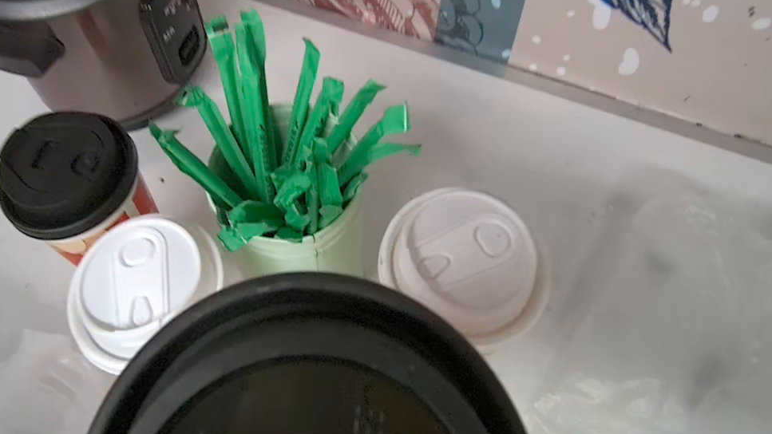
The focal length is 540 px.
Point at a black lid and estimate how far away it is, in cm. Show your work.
Position in the image: (70, 158)
Edge pixels: (67, 112), (67, 238)
Size in pixels = 238 - 112 = 126 px
Actual size ≈ 8.0 cm
Distance from the camera = focal length × actual size / size in pixels = 540 × 8.0 / 126 = 34.3 cm
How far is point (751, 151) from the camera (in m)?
0.51
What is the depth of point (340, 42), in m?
0.62
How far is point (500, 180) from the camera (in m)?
0.51
